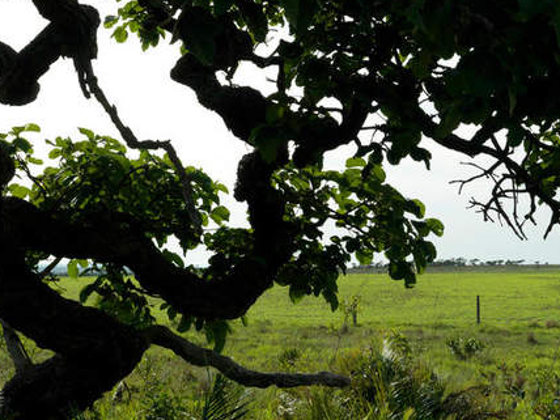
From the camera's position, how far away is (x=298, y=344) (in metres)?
23.0

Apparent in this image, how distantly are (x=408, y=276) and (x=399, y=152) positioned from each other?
1.81 meters

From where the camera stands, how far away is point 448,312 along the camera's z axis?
44240 mm

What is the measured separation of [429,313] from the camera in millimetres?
42817

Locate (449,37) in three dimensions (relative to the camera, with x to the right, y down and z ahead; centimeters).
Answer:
(53, -54, 210)

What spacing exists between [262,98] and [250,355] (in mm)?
15469

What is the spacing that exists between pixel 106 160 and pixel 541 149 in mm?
3378

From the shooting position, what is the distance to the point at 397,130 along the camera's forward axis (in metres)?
3.15

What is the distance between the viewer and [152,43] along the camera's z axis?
17.7ft

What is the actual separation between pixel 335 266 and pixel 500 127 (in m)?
2.84

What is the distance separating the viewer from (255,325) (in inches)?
1282

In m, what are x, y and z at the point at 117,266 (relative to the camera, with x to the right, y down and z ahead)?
(-1.32, 0.47, 5.75)

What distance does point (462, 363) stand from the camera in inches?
703

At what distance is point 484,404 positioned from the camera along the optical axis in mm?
8290

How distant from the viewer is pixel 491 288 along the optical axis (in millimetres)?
76069

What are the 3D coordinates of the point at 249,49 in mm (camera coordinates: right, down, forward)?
(-194, -1098, 4729)
